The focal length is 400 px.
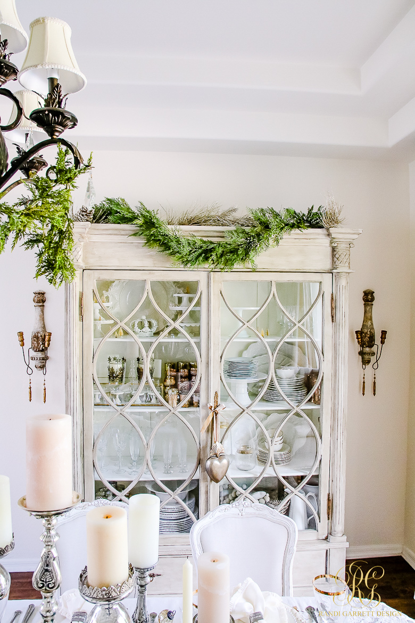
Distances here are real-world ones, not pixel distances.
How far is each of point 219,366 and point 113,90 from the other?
1463 millimetres

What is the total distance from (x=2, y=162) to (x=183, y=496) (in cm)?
169

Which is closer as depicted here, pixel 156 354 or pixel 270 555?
pixel 270 555

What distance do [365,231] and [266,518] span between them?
179 centimetres

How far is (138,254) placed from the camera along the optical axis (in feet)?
6.11

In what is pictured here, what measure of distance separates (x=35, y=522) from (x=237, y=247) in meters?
1.97

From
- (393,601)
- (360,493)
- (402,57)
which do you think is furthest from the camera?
(360,493)

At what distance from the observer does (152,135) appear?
2.17 m

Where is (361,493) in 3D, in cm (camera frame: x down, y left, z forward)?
(114, -96, 247)

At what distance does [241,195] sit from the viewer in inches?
95.6

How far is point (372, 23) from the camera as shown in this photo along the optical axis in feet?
5.38

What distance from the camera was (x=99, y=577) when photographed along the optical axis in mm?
604

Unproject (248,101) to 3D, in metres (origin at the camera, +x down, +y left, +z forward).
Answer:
(-1.10, -0.21, 2.08)

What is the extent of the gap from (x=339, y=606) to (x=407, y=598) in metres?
1.29

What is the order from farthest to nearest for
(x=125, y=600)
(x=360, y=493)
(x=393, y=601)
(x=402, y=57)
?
1. (x=360, y=493)
2. (x=393, y=601)
3. (x=402, y=57)
4. (x=125, y=600)

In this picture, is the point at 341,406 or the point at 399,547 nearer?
the point at 341,406

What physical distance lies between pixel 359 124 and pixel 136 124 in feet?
4.16

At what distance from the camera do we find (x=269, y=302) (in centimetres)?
194

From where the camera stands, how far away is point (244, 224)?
193cm

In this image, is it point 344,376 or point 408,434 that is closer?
point 344,376

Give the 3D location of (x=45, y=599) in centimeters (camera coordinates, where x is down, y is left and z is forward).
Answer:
(49, 28, 67)

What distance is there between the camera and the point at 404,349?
2.50 metres

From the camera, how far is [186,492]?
195cm
